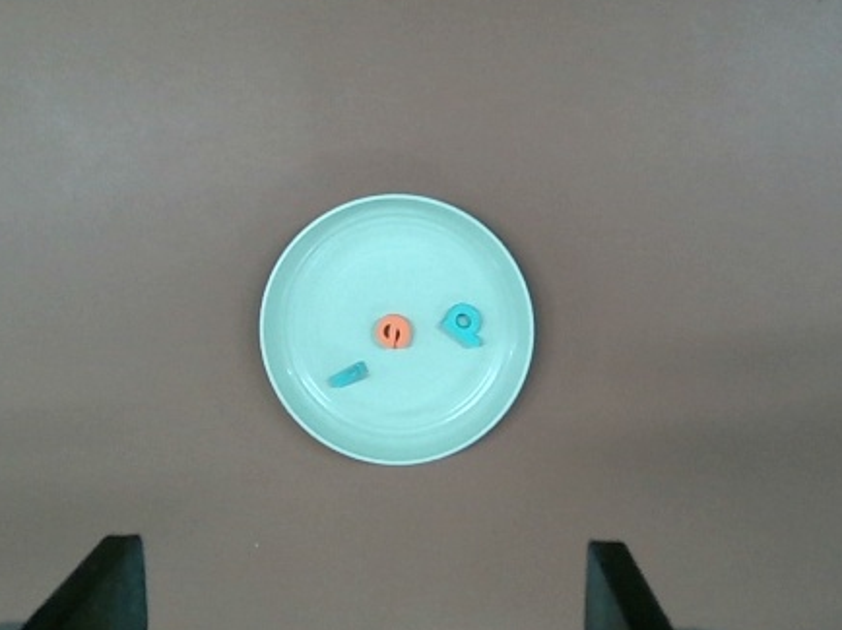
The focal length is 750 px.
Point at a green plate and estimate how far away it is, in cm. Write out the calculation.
Pixel: (392, 252)
Opposite edges: (260, 329), (534, 329)
Size in the image = 534 - 260 = 274 px
Real size ≈ 19.9 cm
Distance = focal length × real size / size in the image = 750 × 19.9 / 274 = 54.5 cm
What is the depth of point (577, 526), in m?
0.583
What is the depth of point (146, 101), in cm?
55.5
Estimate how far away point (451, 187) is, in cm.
55.8
